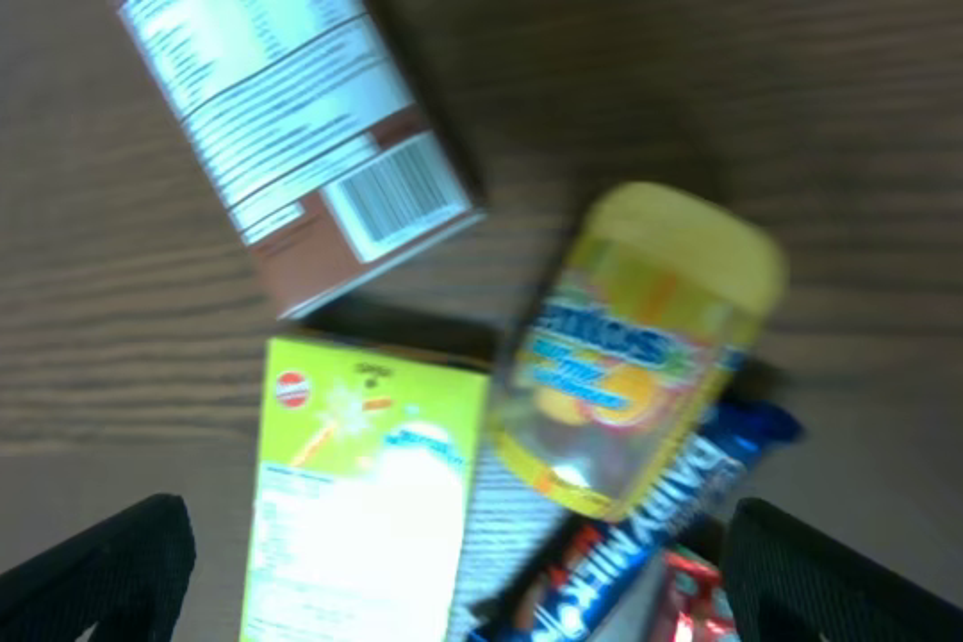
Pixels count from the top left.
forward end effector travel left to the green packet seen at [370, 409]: 97 millimetres
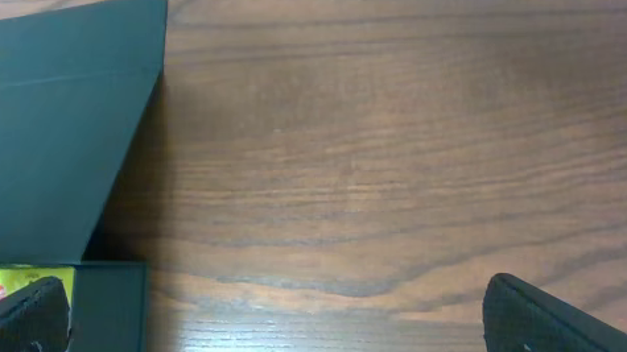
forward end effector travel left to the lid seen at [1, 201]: 199 millimetres
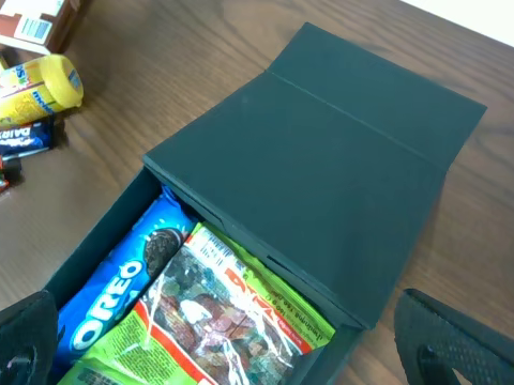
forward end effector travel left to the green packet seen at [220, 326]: 136 millimetres
